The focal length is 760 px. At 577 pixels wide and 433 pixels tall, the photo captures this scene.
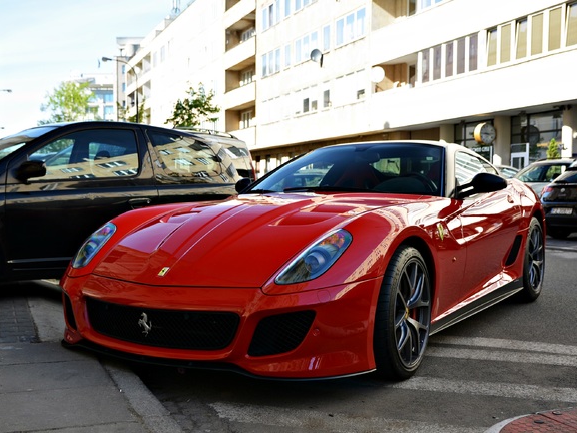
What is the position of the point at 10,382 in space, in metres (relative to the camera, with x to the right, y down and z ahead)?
(-1.42, 0.85, 3.86)

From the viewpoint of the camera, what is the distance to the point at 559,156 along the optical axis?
84.4 feet

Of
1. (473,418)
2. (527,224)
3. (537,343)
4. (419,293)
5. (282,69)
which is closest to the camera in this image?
(473,418)

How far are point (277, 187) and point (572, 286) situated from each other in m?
3.83

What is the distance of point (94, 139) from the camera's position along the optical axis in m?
6.79

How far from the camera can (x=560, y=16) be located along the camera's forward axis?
24688 mm

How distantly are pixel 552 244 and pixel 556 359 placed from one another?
9093 mm

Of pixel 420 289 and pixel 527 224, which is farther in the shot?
pixel 527 224

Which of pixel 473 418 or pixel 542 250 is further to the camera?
pixel 542 250

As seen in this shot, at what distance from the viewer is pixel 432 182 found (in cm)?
506

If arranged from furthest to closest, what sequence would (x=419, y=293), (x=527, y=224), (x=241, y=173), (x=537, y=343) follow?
(x=241, y=173)
(x=527, y=224)
(x=537, y=343)
(x=419, y=293)

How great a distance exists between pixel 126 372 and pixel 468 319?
293 centimetres

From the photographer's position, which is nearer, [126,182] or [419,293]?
[419,293]

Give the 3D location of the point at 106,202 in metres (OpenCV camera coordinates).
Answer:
(-1.57, -0.12, 6.52)

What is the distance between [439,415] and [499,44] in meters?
25.8

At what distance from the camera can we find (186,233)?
419cm

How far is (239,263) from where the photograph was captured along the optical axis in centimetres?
379

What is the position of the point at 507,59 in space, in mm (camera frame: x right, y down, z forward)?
(7833, -5611, 27120)

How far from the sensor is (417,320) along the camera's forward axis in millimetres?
4266

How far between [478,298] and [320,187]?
1319mm

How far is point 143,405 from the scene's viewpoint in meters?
3.51

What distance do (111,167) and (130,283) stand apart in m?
3.07

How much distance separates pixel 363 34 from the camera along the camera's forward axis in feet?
119
